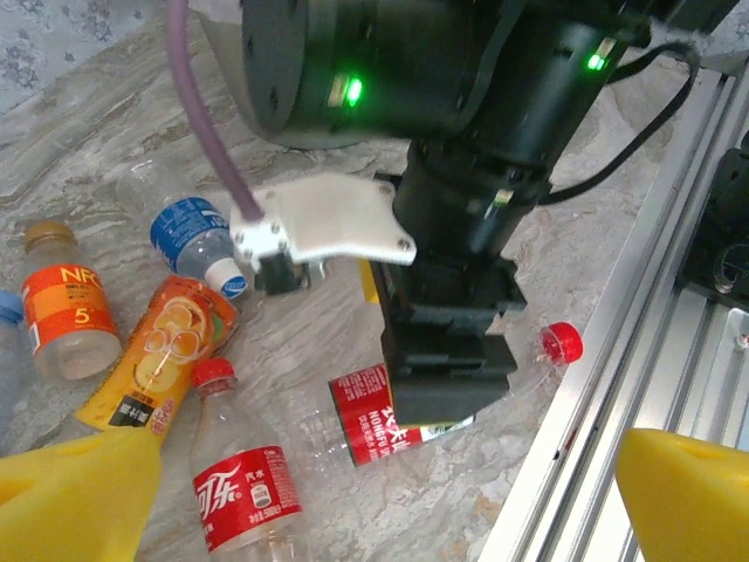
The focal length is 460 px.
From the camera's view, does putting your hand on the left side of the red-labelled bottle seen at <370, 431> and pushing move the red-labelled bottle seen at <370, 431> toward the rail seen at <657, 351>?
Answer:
yes
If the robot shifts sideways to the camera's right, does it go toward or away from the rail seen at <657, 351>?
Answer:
toward
